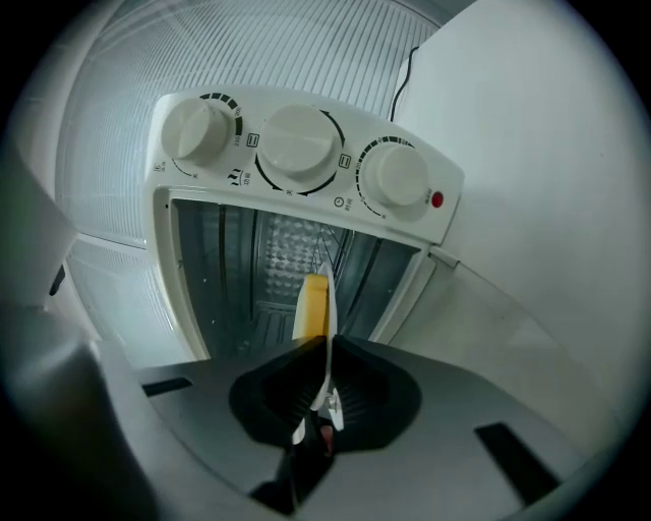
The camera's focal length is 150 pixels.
> Let me know the depth of the white three-knob microwave near <294, 152>. Measure in millimetres.
70
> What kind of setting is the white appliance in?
It sits in a pale, enclosed-looking space with a ribbed translucent panel behind it and a plain white surface to the right.
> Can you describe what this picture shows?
A gripper holds a yellow and white item in front of a small white oven-like appliance with three round knobs and a see-through front or open cavity.
> Under 40 millimeters from the camera, pixel <457, 170>? Answer yes or no.
No.
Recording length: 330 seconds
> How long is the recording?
The recording is 330 seconds long.
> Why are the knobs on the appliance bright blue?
The knobs aren't blue; they are white.
